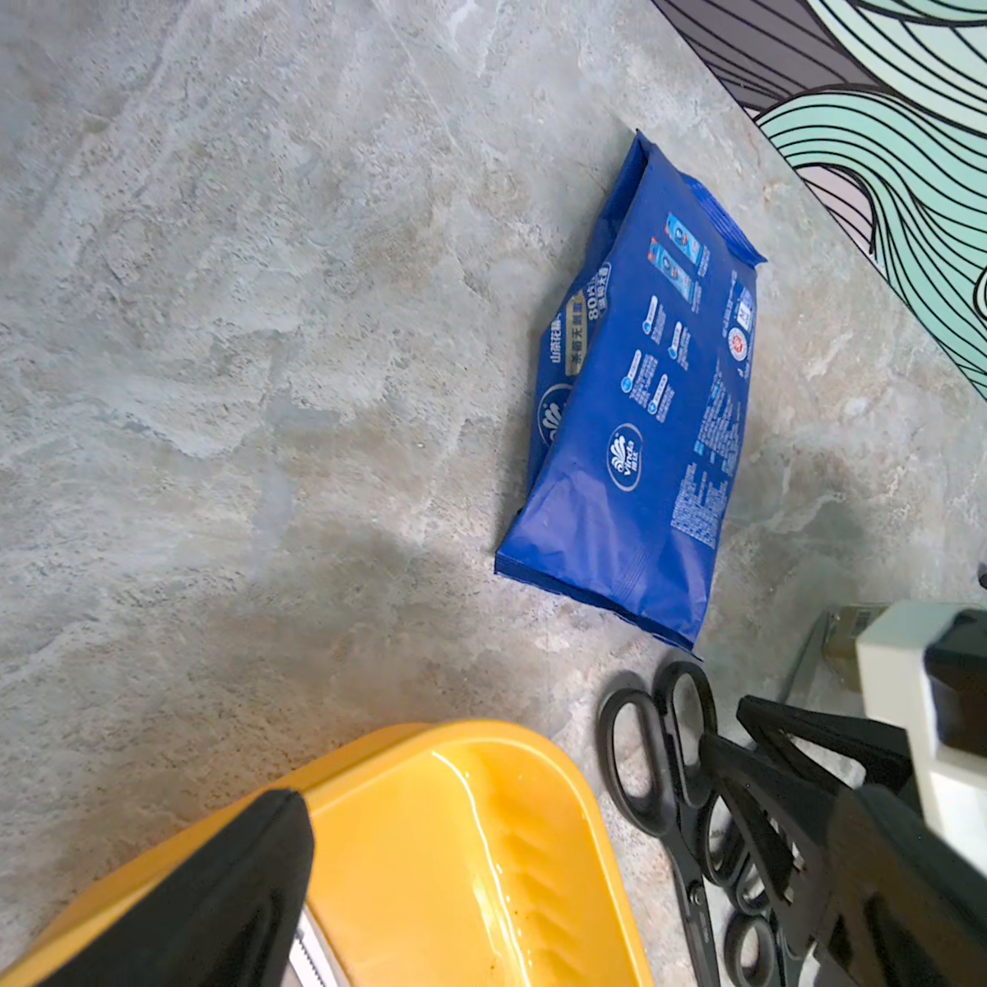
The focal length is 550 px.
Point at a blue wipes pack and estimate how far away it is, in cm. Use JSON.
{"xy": [645, 347], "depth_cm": 24.6}
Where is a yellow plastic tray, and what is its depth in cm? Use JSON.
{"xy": [464, 882], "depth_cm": 21.2}
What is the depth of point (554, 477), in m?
0.228
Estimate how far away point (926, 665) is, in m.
0.176
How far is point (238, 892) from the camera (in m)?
0.075
